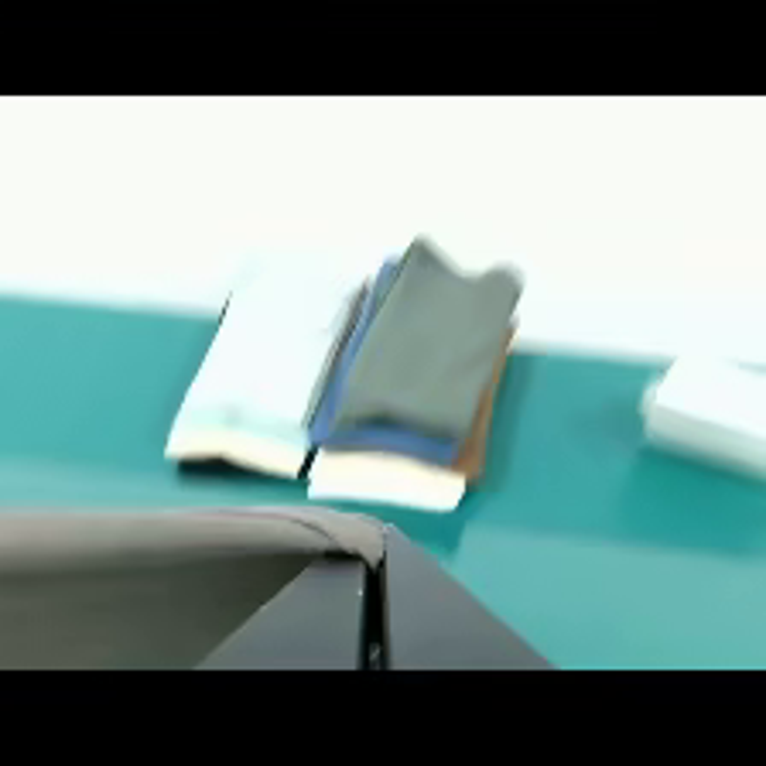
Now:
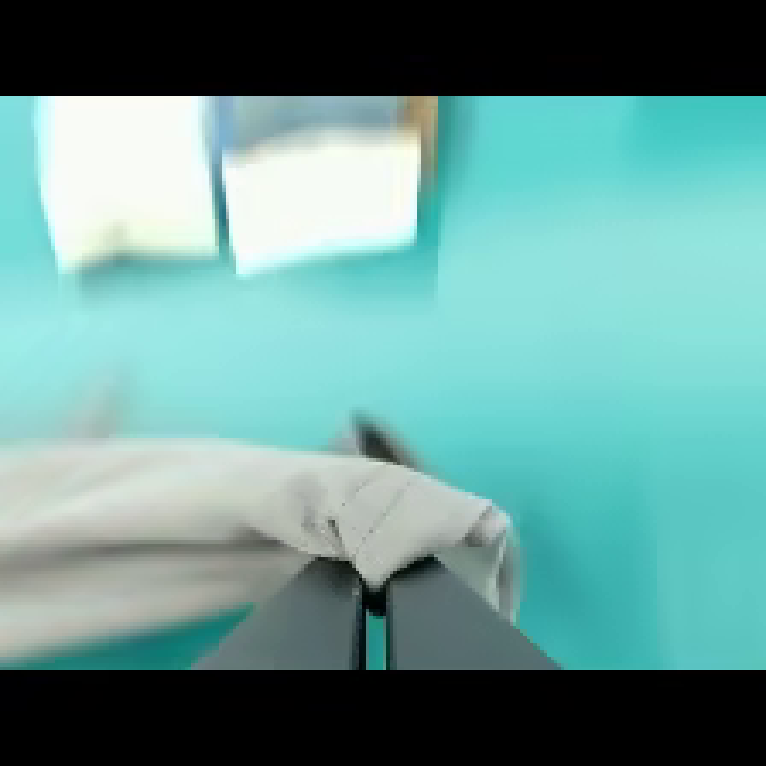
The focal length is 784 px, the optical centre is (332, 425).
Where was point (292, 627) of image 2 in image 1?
on the gripper
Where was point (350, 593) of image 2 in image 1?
on the gripper
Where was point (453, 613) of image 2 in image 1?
on the gripper
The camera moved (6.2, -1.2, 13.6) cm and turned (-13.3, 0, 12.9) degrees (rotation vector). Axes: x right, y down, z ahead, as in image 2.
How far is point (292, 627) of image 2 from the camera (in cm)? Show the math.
In image 1: it moves with the camera, so can't triangulate
Depth: about 11.7 cm
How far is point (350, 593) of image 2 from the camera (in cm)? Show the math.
In image 1: it moves with the camera, so can't triangulate
Depth: about 13.2 cm
